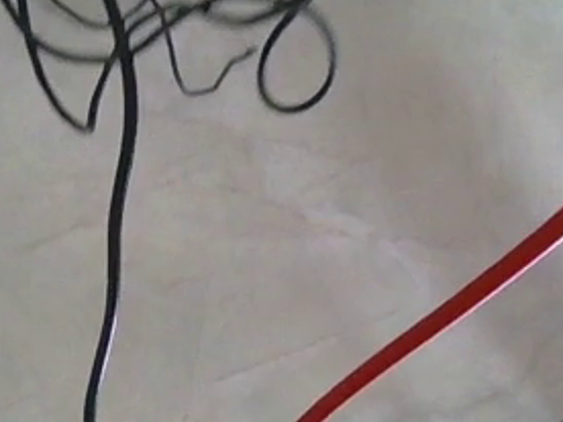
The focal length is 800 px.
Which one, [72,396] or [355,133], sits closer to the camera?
[72,396]

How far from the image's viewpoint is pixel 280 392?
12.03 inches

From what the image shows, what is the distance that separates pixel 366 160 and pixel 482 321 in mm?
103

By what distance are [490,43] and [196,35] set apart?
0.607 feet

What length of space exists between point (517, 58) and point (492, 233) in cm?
10.3

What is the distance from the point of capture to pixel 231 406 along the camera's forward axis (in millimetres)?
290

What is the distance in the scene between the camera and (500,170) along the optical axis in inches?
16.27

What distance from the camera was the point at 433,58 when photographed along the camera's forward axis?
0.392 meters

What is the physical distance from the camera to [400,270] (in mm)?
357

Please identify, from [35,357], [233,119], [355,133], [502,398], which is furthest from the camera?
[502,398]

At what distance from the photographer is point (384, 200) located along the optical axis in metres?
0.356

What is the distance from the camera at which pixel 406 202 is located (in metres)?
0.365

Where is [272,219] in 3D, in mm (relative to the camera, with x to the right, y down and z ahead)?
(-3, 3, 315)

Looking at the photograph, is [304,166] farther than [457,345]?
No

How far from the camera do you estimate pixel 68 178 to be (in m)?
0.266

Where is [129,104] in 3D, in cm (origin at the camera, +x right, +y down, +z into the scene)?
(-5.2, -3.6, 28.3)

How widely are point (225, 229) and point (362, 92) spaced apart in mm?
99

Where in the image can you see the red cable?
(406, 349)
